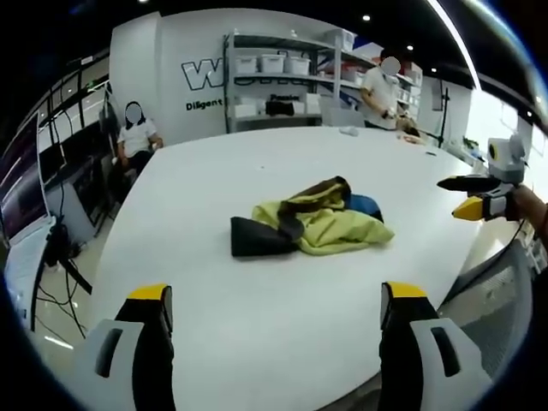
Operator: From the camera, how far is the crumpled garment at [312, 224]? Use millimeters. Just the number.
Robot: 326
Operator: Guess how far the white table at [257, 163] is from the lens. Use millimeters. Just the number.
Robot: 620
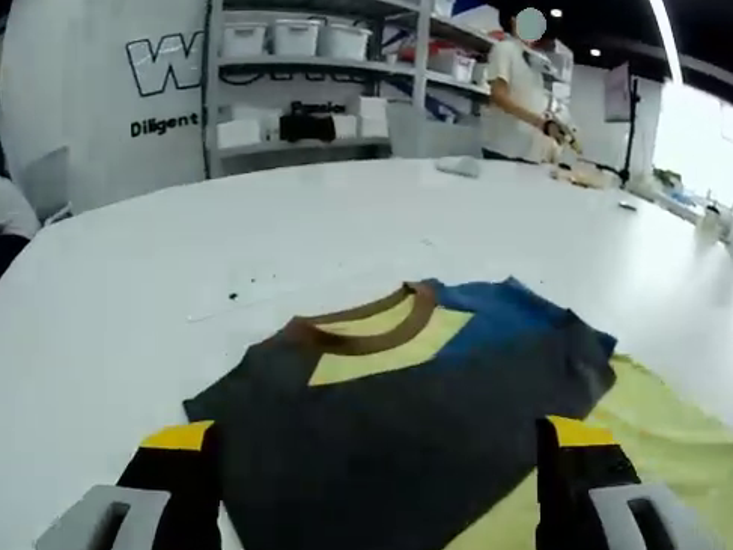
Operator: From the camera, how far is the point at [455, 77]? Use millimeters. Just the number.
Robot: 2323
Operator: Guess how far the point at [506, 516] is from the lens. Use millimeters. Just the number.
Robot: 125
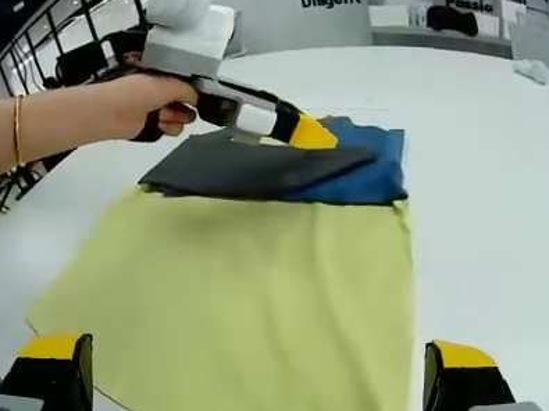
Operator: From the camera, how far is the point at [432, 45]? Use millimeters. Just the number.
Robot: 1823
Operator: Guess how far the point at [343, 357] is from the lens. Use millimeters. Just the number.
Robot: 168
